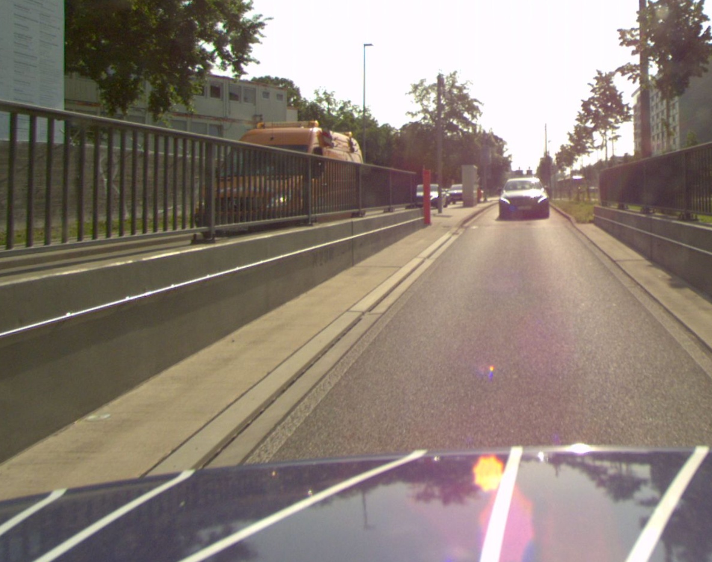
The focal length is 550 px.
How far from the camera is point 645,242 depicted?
8.33 meters

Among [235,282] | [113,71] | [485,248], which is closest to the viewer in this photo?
[235,282]

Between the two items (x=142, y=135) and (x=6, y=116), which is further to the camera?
(x=142, y=135)

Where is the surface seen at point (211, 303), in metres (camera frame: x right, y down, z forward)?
(-1.19, 0.16, 5.62)

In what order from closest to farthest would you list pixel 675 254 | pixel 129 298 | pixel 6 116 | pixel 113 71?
pixel 129 298, pixel 675 254, pixel 6 116, pixel 113 71

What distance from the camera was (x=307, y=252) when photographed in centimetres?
764

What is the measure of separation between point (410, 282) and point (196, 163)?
4255 mm

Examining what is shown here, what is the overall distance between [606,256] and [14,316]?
8247 millimetres

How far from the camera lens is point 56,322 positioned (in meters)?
4.04

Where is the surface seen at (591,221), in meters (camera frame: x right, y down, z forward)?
(6.68, -1.53, 14.62)

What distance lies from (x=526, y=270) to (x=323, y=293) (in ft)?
10.8

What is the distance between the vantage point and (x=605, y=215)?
40.9ft

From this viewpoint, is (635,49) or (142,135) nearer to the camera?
(635,49)

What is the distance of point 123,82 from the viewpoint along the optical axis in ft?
98.8

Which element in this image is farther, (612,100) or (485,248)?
(612,100)

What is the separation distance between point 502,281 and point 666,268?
97.1 inches

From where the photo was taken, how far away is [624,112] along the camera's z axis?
20.5 metres

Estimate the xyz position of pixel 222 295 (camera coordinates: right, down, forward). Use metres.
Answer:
(-1.13, 0.10, 5.81)

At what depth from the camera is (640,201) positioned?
370 inches

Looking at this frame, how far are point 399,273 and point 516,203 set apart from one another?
1022 cm

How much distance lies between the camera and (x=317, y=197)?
336 inches

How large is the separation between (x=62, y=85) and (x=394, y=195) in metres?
11.0

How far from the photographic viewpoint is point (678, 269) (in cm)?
651
